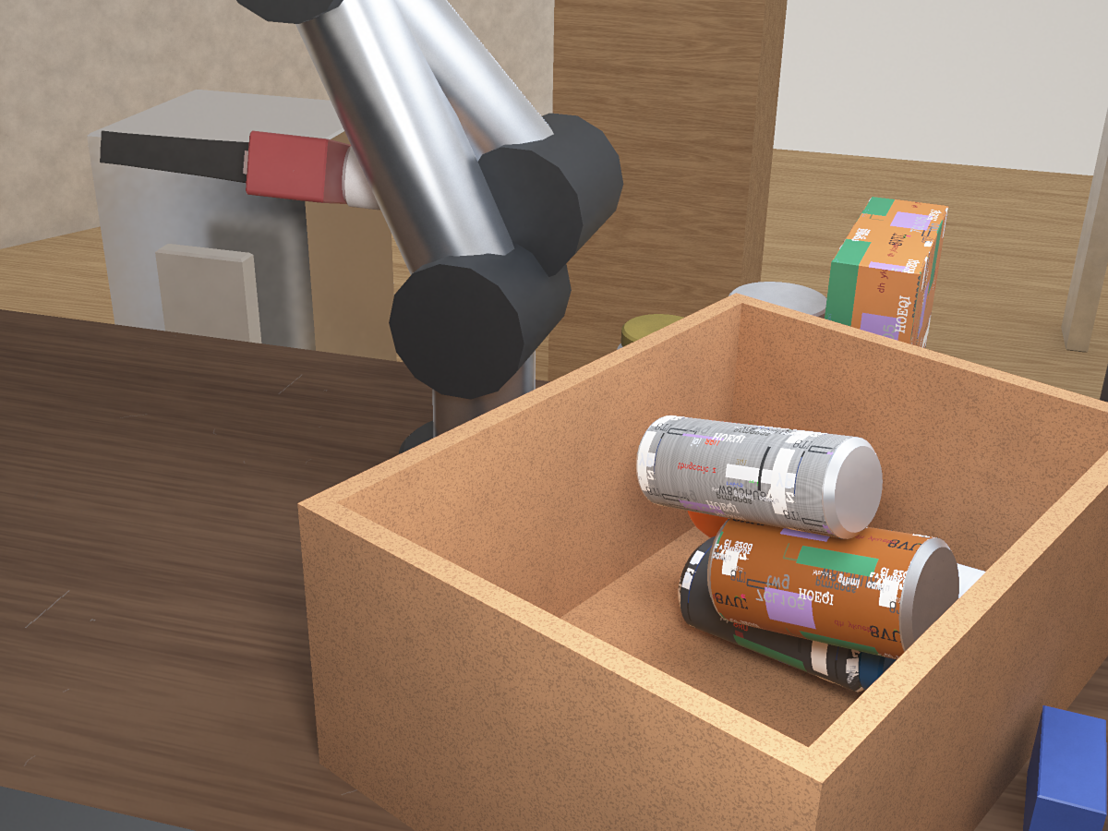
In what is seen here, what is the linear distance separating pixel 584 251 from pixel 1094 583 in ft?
7.12

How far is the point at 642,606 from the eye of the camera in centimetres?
85.4

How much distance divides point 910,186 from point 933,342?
1506 mm

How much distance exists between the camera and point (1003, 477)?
81.0 cm

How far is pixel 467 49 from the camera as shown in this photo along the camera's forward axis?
876 millimetres

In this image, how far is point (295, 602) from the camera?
0.86m

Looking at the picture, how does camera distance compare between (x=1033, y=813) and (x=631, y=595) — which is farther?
(x=631, y=595)

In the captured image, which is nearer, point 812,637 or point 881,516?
point 812,637

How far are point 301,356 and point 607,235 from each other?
1.66 metres

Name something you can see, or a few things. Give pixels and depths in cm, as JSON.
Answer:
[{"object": "can", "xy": [833, 584], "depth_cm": 66.0}]

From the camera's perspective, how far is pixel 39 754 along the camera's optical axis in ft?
2.36

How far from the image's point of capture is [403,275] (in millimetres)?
3833

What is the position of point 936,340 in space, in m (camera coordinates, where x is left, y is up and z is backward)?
(-1.040, 0.204, -3.459)

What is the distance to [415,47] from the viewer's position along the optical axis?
854 mm

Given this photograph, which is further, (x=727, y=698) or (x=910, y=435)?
(x=910, y=435)

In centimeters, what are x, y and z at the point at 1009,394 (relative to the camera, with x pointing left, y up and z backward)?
(-28.2, 1.3, -78.8)

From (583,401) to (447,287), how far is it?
14.9cm

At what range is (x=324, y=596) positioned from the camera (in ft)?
2.15
